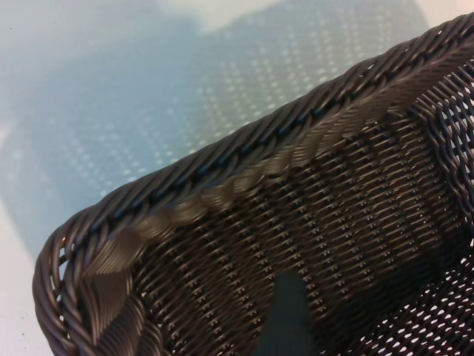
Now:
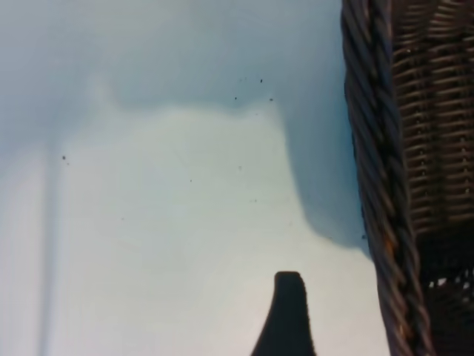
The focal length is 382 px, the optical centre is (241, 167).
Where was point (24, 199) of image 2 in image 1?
out of view
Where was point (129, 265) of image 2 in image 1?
out of view
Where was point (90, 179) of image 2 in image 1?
out of view
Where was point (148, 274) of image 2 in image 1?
out of view
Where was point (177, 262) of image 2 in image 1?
out of view
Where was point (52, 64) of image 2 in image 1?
out of view
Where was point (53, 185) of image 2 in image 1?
out of view
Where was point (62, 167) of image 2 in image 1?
out of view
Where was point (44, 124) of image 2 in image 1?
out of view
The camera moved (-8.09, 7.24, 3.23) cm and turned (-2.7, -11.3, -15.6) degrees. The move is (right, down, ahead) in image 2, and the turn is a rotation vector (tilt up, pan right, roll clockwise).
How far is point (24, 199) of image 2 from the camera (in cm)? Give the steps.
In image 1: out of view, so can't triangulate
Depth by eye ≈ 22.8 cm
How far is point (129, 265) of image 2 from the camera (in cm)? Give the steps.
In image 1: out of view, so can't triangulate
Depth by eye ≈ 23.7 cm
